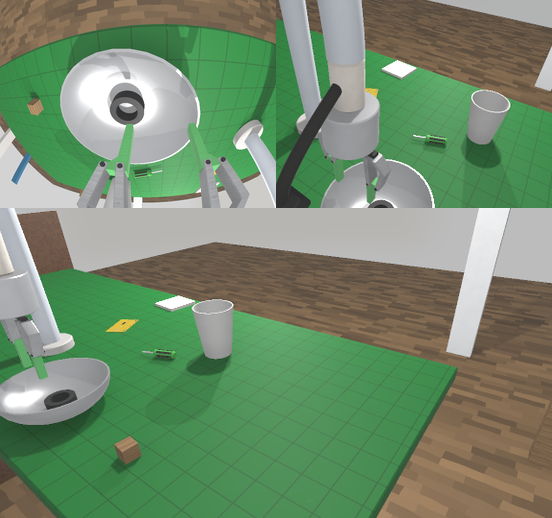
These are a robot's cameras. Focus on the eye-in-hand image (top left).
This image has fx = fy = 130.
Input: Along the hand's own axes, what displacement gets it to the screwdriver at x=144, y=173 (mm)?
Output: 32 millimetres to the left, 229 millimetres down, 45 millimetres forward
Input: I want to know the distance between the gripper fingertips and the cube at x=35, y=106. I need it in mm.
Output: 249 millimetres
